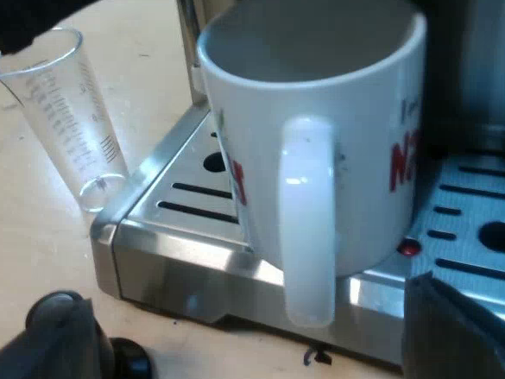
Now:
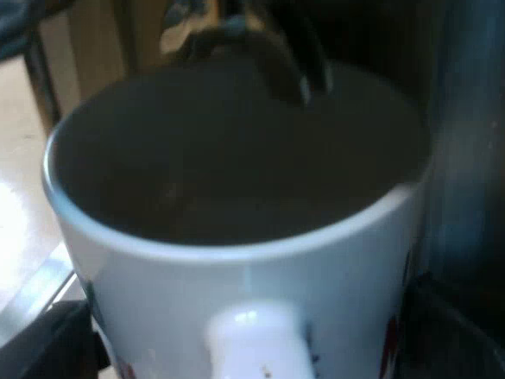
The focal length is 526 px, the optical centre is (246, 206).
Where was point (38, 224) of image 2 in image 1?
[161, 113]
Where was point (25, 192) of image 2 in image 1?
[149, 92]
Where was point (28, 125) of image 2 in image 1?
[144, 44]
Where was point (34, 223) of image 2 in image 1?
[159, 112]
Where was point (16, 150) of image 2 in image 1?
[137, 62]
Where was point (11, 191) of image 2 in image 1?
[138, 91]
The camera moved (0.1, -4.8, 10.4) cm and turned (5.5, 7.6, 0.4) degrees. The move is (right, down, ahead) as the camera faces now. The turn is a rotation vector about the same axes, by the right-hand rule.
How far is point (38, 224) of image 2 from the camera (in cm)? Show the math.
Same point in image 1: (161, 113)
Lens distortion: small
With the camera's turn undone = (161, 113) rotated by (-5.5, -7.6, -0.4) degrees = (88, 163)
Shift in y = 163 - 224 = -61 px
Pixels from centre = 163 - 206 = -43 px
Depth = (focal length * move down - pixels from centre * move ahead) / shift = (526 * (-4.8) - (-43) * 10.4) / (-61) = (-2524.8 - (-447.2)) / (-61) = -2077.6 / (-61) = 34.1 cm
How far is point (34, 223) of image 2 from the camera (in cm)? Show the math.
Same point in image 1: (159, 112)
Lens distortion: small
With the camera's turn undone = (159, 112) rotated by (-5.5, -7.6, -0.4) degrees = (86, 162)
Shift in y = 162 - 223 = -61 px
Pixels from centre = 162 - 206 = -44 px
Depth = (focal length * move down - pixels from centre * move ahead) / shift = (526 * (-4.8) - (-44) * 10.4) / (-61) = (-2524.8 - (-457.6)) / (-61) = -2067.2 / (-61) = 33.9 cm
